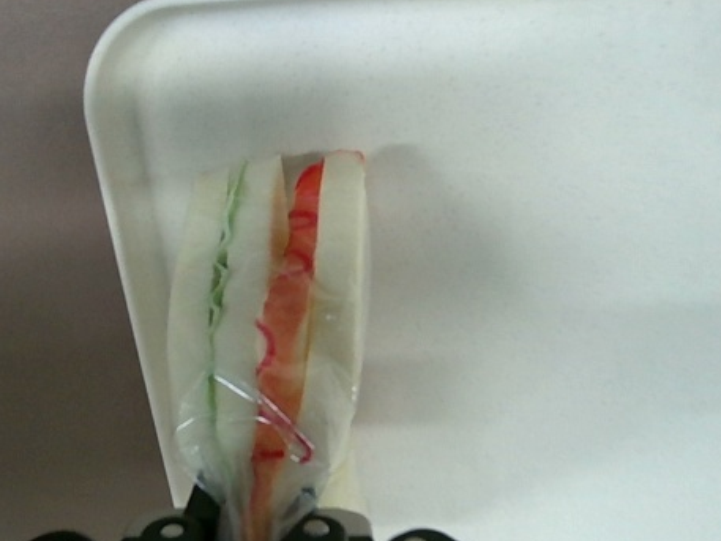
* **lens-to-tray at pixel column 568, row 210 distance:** 19.4 cm
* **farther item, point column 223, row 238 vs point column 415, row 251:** point column 415, row 251
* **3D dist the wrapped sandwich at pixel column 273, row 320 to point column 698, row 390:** 15.7 cm
